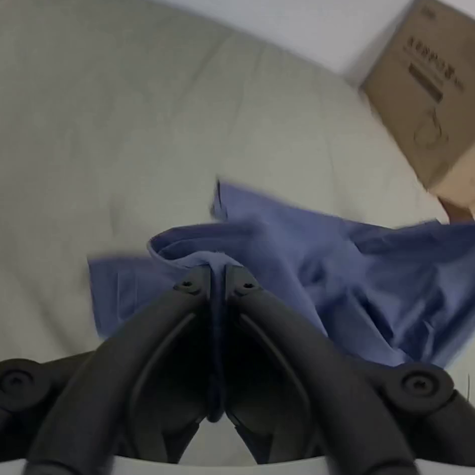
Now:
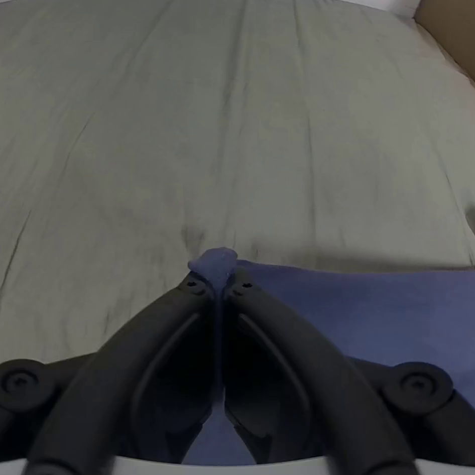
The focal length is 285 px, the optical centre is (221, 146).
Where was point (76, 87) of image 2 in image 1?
[105, 40]
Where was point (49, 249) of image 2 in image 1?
[72, 101]
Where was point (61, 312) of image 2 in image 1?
[68, 128]
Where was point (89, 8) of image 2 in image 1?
[120, 1]
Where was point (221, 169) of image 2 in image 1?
[181, 101]
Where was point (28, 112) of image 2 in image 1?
[71, 41]
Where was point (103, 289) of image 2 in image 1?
[98, 125]
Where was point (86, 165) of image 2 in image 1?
[105, 75]
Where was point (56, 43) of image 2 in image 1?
[95, 14]
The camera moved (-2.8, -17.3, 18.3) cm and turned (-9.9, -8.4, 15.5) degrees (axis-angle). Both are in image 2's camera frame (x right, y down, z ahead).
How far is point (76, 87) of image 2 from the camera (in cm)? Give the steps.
Same point in image 1: (105, 40)
Lens distortion: too large to triangulate
Estimated depth ≈ 35.8 cm
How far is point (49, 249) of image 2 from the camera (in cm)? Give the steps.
Same point in image 1: (72, 101)
Lens distortion: too large to triangulate
Estimated depth ≈ 21.8 cm
